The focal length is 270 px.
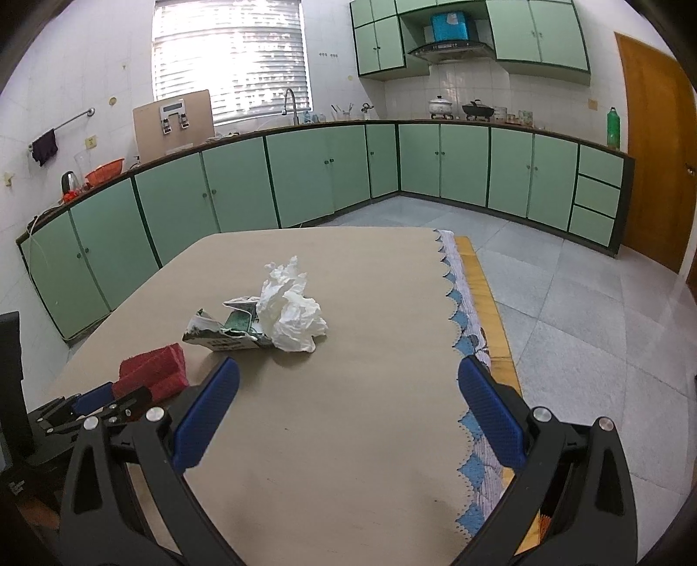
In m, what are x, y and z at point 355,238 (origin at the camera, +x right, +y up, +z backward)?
(0.007, 0.076, -0.436)

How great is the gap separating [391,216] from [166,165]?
1.627 metres

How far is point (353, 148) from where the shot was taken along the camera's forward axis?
1967 mm

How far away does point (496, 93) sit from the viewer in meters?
1.704

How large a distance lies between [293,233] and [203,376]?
0.332m

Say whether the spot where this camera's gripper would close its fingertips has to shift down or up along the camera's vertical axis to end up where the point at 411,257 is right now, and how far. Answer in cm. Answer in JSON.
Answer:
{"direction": "up", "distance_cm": 7.4}

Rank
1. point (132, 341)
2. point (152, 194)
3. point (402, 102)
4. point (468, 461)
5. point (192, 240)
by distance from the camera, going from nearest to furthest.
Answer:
point (468, 461) < point (132, 341) < point (152, 194) < point (192, 240) < point (402, 102)

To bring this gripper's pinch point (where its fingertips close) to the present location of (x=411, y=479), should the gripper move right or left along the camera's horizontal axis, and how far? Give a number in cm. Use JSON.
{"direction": "right", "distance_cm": 3.6}

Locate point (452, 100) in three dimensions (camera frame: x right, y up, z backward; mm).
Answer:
(1016, 1838, -2062)

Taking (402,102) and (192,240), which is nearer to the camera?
(192,240)

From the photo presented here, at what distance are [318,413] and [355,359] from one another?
2.37 inches

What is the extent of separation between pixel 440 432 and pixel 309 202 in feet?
6.277

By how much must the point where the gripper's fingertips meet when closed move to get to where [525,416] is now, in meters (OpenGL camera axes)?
(0.054, -0.006, 0.065)

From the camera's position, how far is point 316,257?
39.2 cm

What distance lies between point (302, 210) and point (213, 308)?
1683mm

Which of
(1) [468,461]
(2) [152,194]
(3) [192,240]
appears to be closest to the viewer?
(1) [468,461]

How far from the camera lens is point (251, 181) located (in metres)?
1.538

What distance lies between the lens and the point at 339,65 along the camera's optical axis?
2048mm

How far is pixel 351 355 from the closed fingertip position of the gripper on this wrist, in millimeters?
102

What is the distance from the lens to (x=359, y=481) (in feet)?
0.437

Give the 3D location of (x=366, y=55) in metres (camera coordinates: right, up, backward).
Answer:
(0.156, 2.388, -2.021)

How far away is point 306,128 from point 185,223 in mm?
1038

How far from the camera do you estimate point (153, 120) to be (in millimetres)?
1073

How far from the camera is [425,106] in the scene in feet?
7.564

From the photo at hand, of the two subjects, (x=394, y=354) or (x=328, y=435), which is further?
(x=394, y=354)

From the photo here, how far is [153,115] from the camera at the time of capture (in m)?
1.058

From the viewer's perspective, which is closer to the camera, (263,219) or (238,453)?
(238,453)
